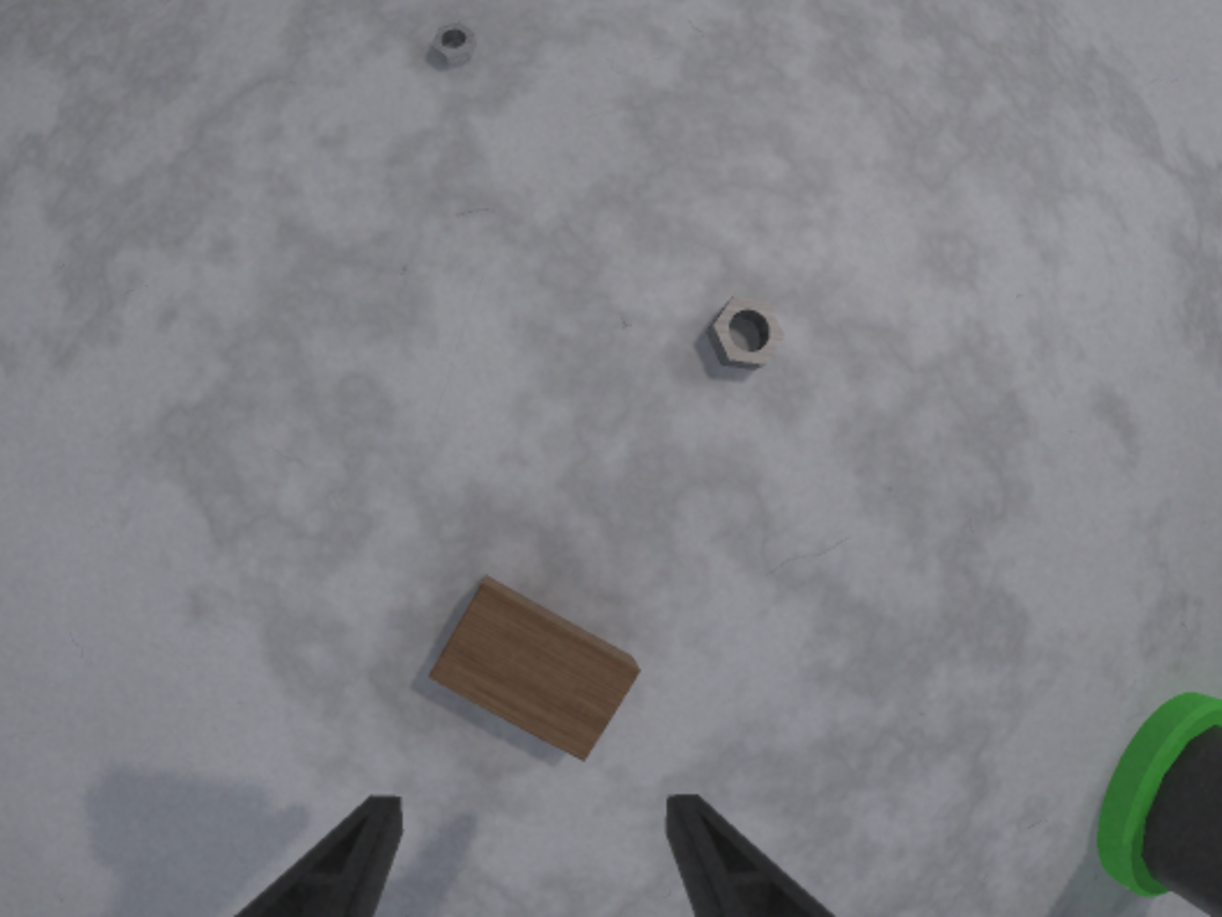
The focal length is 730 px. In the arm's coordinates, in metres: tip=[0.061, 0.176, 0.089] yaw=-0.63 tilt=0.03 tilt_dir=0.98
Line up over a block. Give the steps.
Block: at (535, 670)
Where the gripper would land: (534, 687)
Offset right in the picture ≈ 0.001 m
Offset up in the picture ≈ 0.004 m
Picture right, in the arm's axes = (cos(yaw), sin(yaw)) = (cos(-0.63), sin(-0.63)) = (0.808, -0.589)
Picture up, in the arm's axes = (-sin(yaw), cos(yaw)) = (0.589, 0.808)
Move = offset right × picture right + offset up × picture up = 0.001 × (0.808, -0.589) + 0.004 × (0.589, 0.808) = (0.003, 0.003) m
Target = tip + move = (0.061, 0.176) + (0.003, 0.003) = (0.064, 0.179) m
Length of the move = √(0.003² + 0.003²) = 0.004 m
Already lined up (within 0.02 m)? 0.004 < 0.02, so yes
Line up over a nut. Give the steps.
Nut: at (762, 325)
Where the gripper would land: (534, 687)
Offset right in the picture ≈ 0.069 m
Offset up in the picture ≈ 0.102 m
Picture right, in the arm's axes = (cos(yaw), sin(yaw)) = (cos(-0.63), sin(-0.63)) = (0.808, -0.589)
Picture up, in the arm's axes = (-sin(yaw), cos(yaw)) = (0.589, 0.808)
Move = offset right × picture right + offset up × picture up = 0.069 × (0.808, -0.589) + 0.102 × (0.589, 0.808) = (0.116, 0.042) m
Target = tip + move = (0.061, 0.176) + (0.116, 0.042) = (0.177, 0.218) m
Length of the move = √(0.116² + 0.042²) = 0.123 m
Already lined up (within 0.02 m)? 0.123 ≥ 0.02, so no
